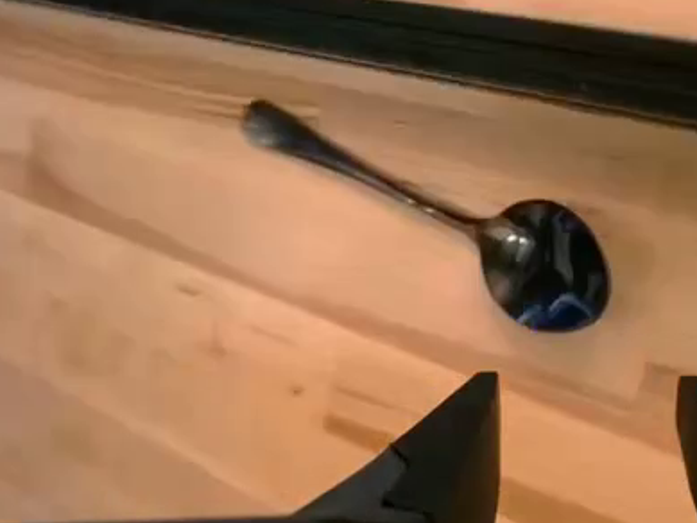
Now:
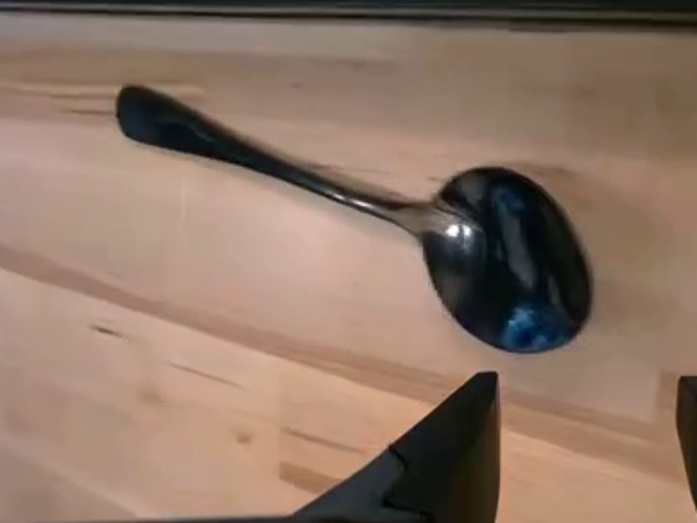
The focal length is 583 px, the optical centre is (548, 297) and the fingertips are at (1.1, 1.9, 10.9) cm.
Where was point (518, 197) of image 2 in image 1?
[571, 221]
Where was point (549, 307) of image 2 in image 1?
[580, 302]
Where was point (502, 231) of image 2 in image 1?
[554, 245]
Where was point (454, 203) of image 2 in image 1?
[516, 221]
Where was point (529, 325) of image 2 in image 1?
[558, 316]
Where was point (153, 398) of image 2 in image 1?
[216, 351]
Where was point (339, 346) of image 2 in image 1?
[396, 321]
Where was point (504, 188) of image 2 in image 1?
[561, 214]
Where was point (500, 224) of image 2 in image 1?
[554, 239]
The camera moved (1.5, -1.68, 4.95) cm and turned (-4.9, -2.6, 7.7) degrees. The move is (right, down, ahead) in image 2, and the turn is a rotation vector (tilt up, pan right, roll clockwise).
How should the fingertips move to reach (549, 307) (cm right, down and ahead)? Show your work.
Match in image 1: (580, 302)
Lens distortion: small
With the camera's turn undone = (580, 302) rotated by (4.9, 2.6, -7.7) degrees = (604, 246)
Shift in y = 246 − 307 = -61 px
Pixels from centre = 246 − 297 = -51 px
Depth = (focal length × move down − pixels from centre × move ahead) / shift = (583 × (-1.68) − (-51) × 4.95) / (-61) = (-979.44 − (-252.45)) / (-61) = -726.99 / (-61) = 11.9 cm
Right of the camera = (x − centre x) × depth / focal length = (549 − 548) × 11.9 / 583 = 0.0 cm
Down from the camera = (y − centre y) × depth / focal length = (307 − 297) × 11.9 / 583 = 0.2 cm
Offset = (right, down, depth) − fingertips = (0.0, 0.2, 11.9) − (1.1, 1.9, 10.9) = (-1.1, -1.7, 1.0) cm
Would the fingertips close on that exact spot? maybe
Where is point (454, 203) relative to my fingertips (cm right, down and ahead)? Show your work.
Match in image 1: (516, 221)
Lens distortion: small
With the camera's turn undone = (516, 221) rotated by (4.9, 2.6, -7.7) degrees = (529, 173)
Shift in x = 529 − 454 = 75 px
Pixels from centre = 529 − 548 = -19 px
Depth = (focal length × move right − pixels from centre × move ahead) / shift = (583 × 1.5 − (-19) × 4.95) / 75 = (874.5 − (-94.05)) / 75 = 968.55 / 75 = 12.9 cm
Right of the camera = (x − centre x) × depth / focal length = (454 − 548) × 12.9 / 583 = -2.1 cm
Down from the camera = (y − centre y) × depth / focal length = (203 − 297) × 12.9 / 583 = -2.1 cm
Offset = (right, down, depth) − fingertips = (-2.1, -2.1, 12.9) − (1.1, 1.9, 10.9) = (-3.2, -4.0, 2.0) cm
Would the fingertips close on that exact spot? no
